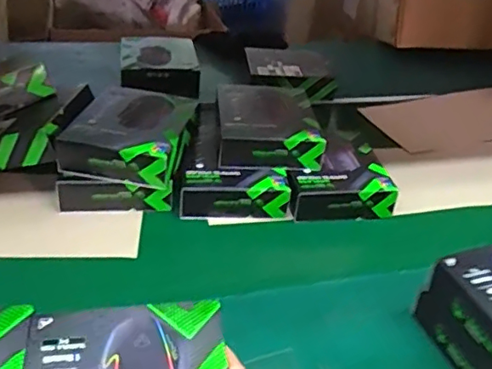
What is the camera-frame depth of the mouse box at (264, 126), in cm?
89.5
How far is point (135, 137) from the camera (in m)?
0.798
